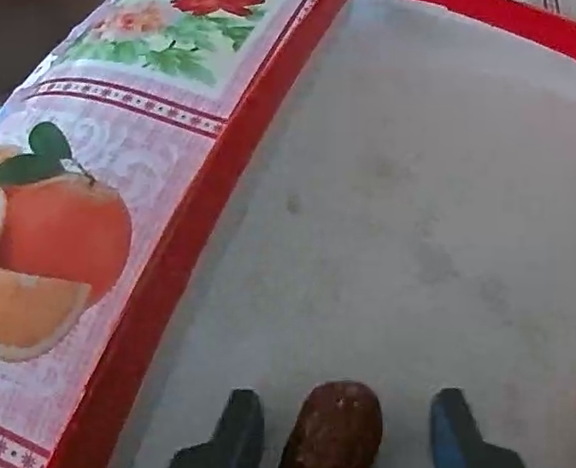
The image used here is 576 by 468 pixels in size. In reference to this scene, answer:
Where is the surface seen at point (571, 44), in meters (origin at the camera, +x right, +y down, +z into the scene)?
(0.119, -0.084, 0.191)

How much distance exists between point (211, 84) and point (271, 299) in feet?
0.295

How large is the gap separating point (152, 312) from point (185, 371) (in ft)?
0.068

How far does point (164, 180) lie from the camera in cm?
16.3

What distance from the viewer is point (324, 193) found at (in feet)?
0.538

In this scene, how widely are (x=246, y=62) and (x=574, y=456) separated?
177 mm

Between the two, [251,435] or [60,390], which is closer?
[251,435]

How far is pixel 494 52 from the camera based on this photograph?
205mm

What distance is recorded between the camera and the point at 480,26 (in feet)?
0.661

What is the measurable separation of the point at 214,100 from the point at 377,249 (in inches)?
3.20

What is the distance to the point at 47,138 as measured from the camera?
0.168 m

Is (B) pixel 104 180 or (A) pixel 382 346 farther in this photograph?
(B) pixel 104 180

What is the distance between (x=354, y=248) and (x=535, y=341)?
60mm

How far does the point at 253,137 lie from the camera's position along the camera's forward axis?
0.511ft

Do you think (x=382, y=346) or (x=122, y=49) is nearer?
(x=382, y=346)

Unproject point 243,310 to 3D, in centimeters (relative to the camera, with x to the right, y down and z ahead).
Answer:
(-1.2, 2.1, 14.1)

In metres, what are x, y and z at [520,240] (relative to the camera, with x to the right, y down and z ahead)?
(0.074, 0.001, 0.156)

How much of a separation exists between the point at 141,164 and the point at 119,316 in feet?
0.229

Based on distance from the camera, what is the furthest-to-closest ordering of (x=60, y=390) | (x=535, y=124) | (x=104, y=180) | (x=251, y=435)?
(x=535, y=124) → (x=104, y=180) → (x=60, y=390) → (x=251, y=435)

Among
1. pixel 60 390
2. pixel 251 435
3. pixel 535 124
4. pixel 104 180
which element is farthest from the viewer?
pixel 535 124

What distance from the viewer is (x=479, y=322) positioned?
0.140m

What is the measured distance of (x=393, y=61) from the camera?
8.00 inches

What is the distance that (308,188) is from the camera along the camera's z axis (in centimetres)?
16.5
